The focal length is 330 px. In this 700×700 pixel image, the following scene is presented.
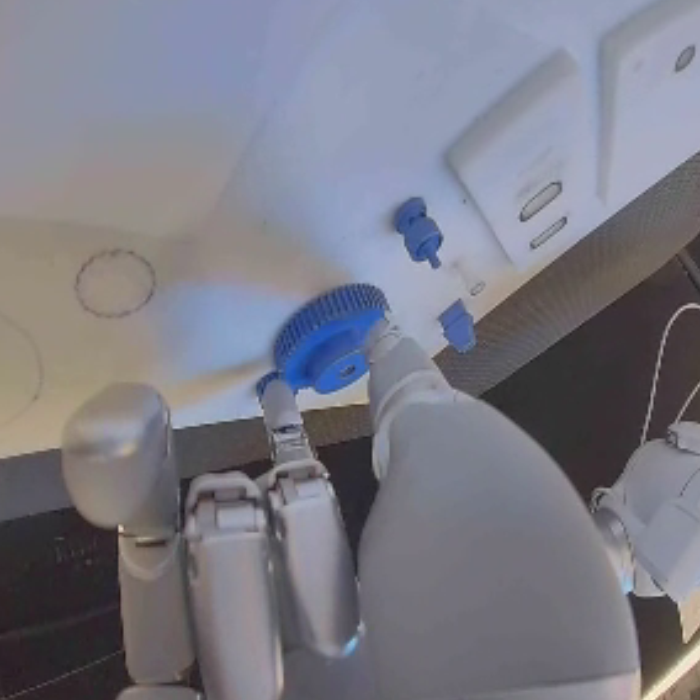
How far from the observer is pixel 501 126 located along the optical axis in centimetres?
9.6

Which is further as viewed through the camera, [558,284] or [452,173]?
[558,284]

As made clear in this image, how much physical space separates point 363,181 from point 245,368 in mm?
92

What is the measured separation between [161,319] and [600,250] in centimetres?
32.9

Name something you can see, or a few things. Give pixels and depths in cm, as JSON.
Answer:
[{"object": "gear", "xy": [331, 338], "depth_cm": 14.8}]

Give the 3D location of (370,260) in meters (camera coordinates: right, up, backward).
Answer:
(0.008, 0.030, -0.139)

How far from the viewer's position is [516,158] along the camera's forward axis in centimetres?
10.9

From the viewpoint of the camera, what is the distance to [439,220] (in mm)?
136

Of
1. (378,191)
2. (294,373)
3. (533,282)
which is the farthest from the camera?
(533,282)

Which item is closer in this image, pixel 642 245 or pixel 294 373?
pixel 294 373

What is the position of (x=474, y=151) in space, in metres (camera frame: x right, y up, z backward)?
(0.040, 0.055, -0.102)

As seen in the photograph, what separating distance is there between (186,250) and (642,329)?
0.866 meters

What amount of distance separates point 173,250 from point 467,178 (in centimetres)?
9.6

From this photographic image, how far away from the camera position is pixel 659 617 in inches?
23.55

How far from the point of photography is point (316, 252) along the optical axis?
121 mm

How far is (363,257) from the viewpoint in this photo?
0.135 m

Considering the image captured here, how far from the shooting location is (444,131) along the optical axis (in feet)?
0.323

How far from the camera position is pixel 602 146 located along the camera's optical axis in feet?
0.392
